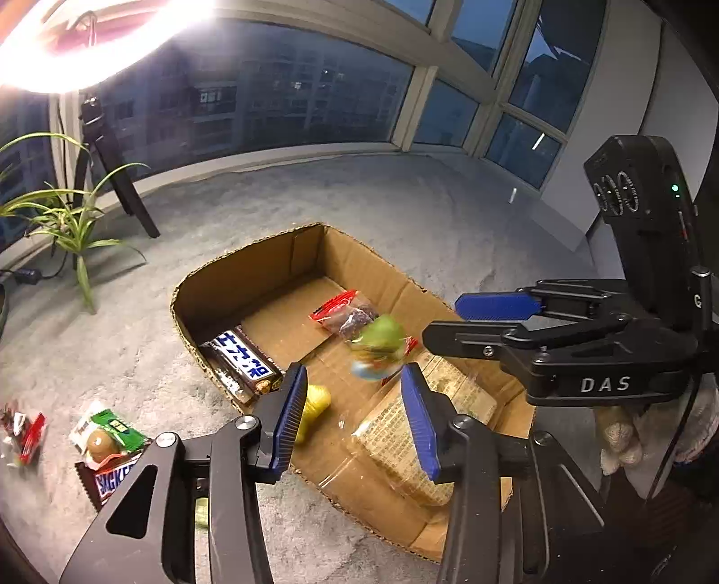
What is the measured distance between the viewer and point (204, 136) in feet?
1.29

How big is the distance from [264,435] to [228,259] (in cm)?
16.9

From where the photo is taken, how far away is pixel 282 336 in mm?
235

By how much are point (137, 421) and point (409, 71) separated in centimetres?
98.0

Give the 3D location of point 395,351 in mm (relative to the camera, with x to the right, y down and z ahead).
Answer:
(31, 39, 201)

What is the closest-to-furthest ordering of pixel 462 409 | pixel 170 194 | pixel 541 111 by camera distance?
pixel 462 409 → pixel 170 194 → pixel 541 111

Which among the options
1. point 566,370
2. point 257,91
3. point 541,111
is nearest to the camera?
point 566,370

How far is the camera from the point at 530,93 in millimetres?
899

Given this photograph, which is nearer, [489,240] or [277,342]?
[277,342]

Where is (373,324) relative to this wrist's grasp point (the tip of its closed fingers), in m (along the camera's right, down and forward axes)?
(0.014, -0.016, 0.072)

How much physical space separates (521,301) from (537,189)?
4.601ft

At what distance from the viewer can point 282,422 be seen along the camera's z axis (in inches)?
3.16

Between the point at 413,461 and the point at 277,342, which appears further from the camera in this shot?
the point at 277,342

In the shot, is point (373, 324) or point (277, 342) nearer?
point (373, 324)

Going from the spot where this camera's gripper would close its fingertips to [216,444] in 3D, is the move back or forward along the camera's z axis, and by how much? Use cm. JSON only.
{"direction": "back", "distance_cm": 6.5}

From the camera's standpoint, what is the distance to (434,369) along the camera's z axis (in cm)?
20.6

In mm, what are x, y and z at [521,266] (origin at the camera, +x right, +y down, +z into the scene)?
(329, -63, 469)

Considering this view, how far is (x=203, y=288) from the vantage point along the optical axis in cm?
19.6

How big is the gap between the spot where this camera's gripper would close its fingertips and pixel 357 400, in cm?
9.5

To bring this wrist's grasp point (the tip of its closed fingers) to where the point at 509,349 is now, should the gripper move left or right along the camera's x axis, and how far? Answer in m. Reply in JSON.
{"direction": "right", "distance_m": 0.067}

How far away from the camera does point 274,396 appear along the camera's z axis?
0.309ft

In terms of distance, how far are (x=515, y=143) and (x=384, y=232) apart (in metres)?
1.27

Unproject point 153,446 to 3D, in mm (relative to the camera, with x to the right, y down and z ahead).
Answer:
(-62, 46, 59)

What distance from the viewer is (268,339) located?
229 millimetres

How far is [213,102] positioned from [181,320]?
16.96 inches

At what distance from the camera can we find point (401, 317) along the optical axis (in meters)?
0.26

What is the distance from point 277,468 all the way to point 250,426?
0.02 m
